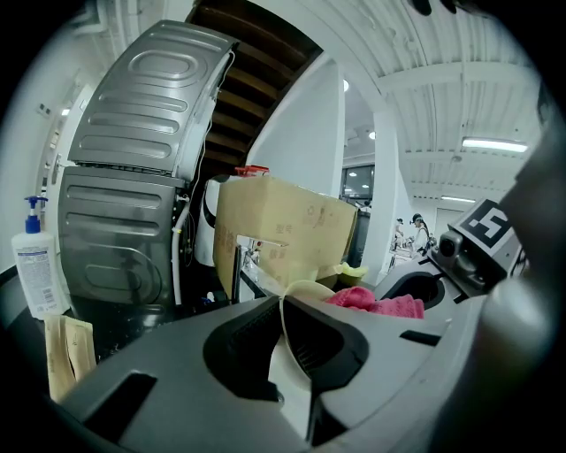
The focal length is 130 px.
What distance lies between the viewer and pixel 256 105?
1234mm

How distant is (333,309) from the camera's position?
0.076 metres

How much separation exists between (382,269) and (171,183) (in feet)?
5.870

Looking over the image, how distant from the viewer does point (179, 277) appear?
428mm

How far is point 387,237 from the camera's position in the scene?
117.3 centimetres

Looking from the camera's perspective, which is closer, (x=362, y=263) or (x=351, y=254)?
(x=362, y=263)

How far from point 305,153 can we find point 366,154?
175.08 inches

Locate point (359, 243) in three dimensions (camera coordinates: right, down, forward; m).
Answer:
(1.027, 0.241, 1.637)

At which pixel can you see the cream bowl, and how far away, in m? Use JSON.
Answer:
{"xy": [309, 288], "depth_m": 0.139}

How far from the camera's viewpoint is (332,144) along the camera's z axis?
2.683ft

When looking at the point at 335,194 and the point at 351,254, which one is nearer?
the point at 335,194

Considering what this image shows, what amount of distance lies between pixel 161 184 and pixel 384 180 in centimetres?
178.1

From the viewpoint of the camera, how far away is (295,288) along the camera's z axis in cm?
13.2

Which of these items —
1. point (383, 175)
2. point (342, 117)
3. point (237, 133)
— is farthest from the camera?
point (237, 133)

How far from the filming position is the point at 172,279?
411 mm

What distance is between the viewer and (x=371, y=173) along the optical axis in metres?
4.061

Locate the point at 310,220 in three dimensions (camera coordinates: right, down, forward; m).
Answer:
(0.092, -0.017, 0.430)

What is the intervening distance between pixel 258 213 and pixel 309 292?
0.781ft
